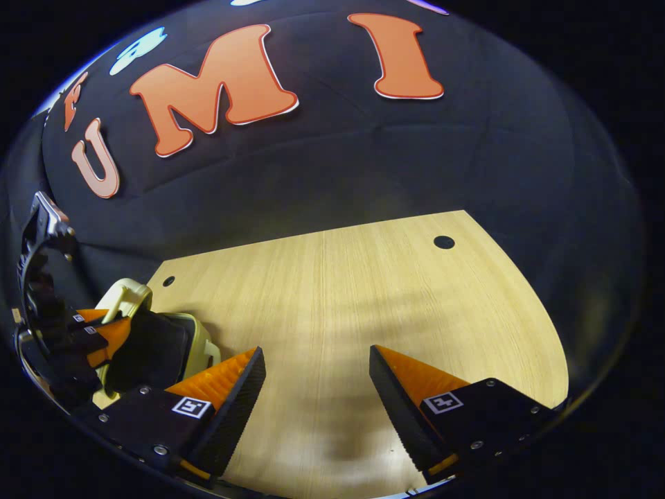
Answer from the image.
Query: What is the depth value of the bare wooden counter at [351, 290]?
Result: Roughly 44.4cm.
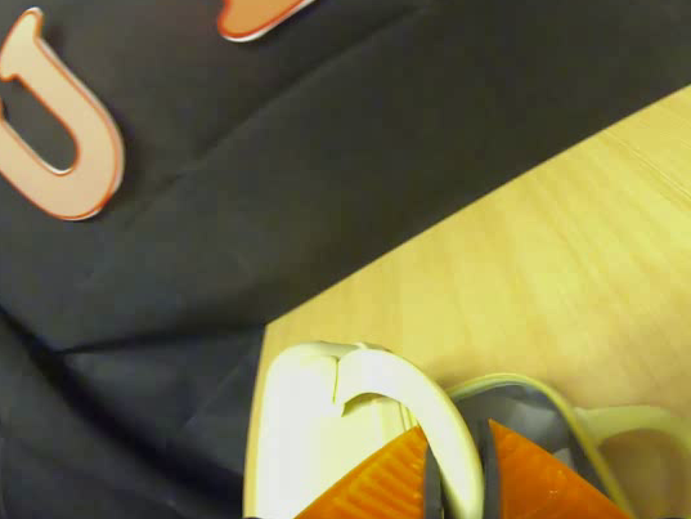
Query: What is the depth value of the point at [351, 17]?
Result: Roughly 35.4cm.
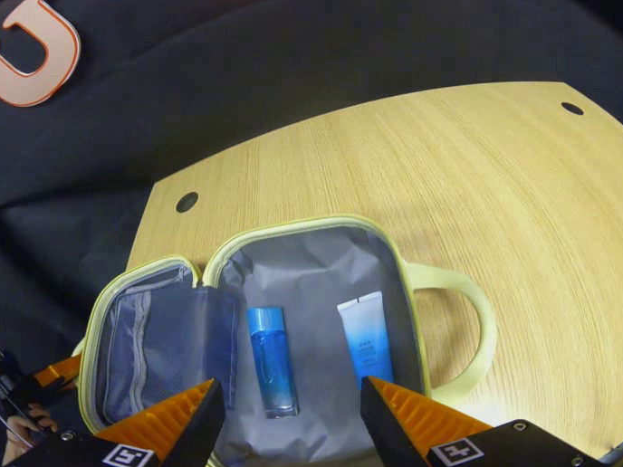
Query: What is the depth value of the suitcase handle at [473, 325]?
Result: Roughly 26.2cm.
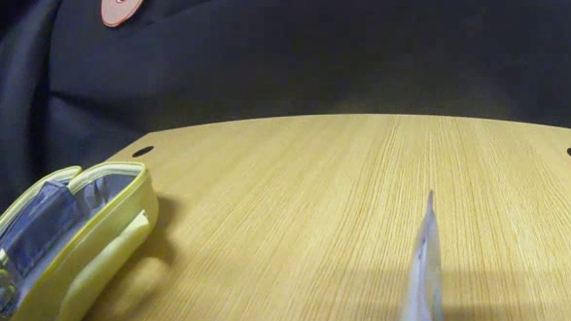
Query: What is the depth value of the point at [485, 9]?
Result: Roughly 36.7cm.
